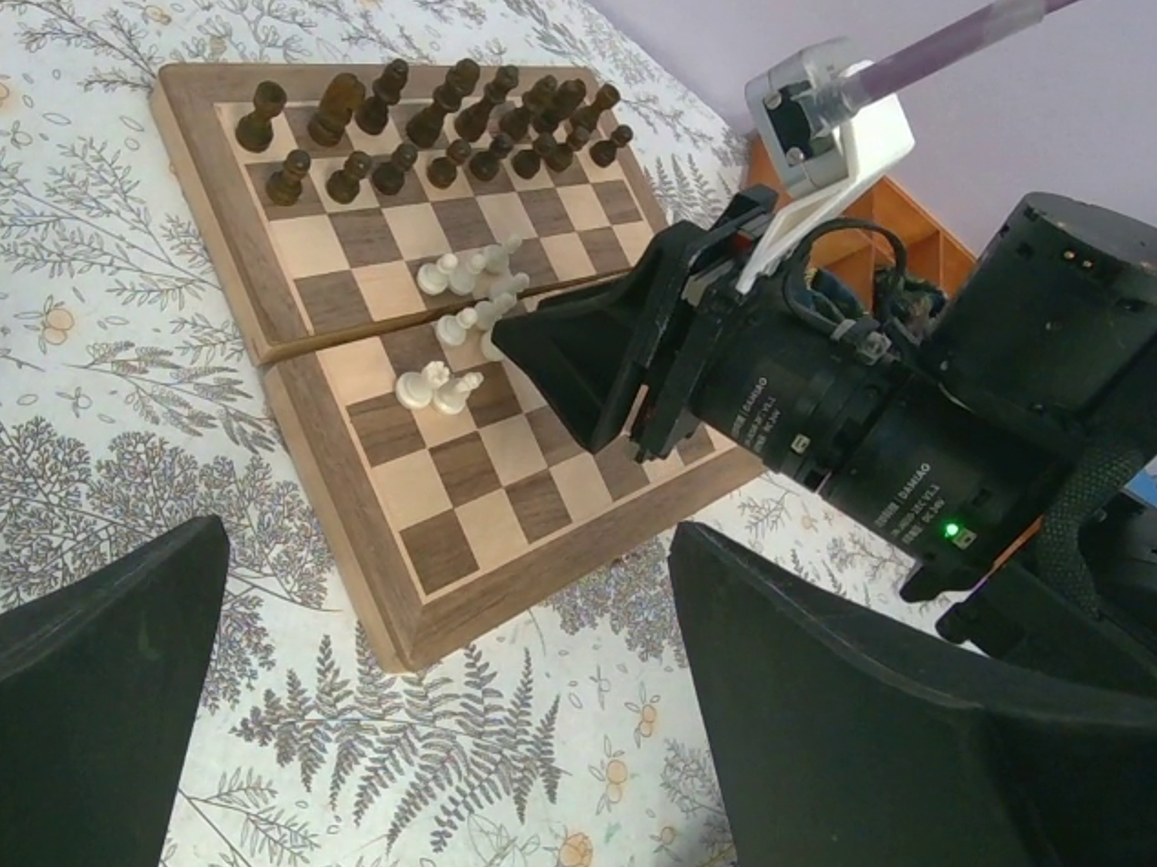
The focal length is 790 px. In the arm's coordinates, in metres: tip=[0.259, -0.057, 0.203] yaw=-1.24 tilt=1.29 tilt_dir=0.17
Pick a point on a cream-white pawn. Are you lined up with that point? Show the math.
Cream-white pawn: pixel (418, 386)
Going straight down, the gripper lands at: (214, 651)
Offset right in the image ≈ 0.072 m
Offset up in the image ≈ 0.120 m
Image right, in the arm's axes = (cos(yaw), sin(yaw)) = (cos(-1.24), sin(-1.24)) = (0.325, -0.946)
Image up, in the arm's axes = (-sin(yaw), cos(yaw)) = (0.946, 0.325)
Move = offset right * image right + offset up * image up = 0.072 * (0.325, -0.946) + 0.120 * (0.946, 0.325) = (0.137, -0.029) m
New position = tip + move = (0.259, -0.057) + (0.137, -0.029) = (0.396, -0.086) m
Length of the move = sqrt(0.137^2 + (-0.029)^2) = 0.140 m
Lined up (within 0.02 m)? 0.140 >= 0.02, so no
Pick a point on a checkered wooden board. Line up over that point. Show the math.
Checkered wooden board: pixel (316, 260)
Going straight down, the gripper lands at: (214, 651)
Offset right in the image ≈ 0.020 m
Offset up in the image ≈ 0.174 m
Image right, in the arm's axes = (cos(yaw), sin(yaw)) = (cos(-1.24), sin(-1.24)) = (0.325, -0.946)
Image up, in the arm's axes = (-sin(yaw), cos(yaw)) = (0.946, 0.325)
Move = offset right * image right + offset up * image up = 0.020 * (0.325, -0.946) + 0.174 * (0.946, 0.325) = (0.171, 0.038) m
New position = tip + move = (0.259, -0.057) + (0.171, 0.038) = (0.430, -0.019) m
Length of the move = sqrt(0.171^2 + 0.038^2) = 0.175 m
Lined up before moving (within 0.02 m)? 0.175 >= 0.02, so no
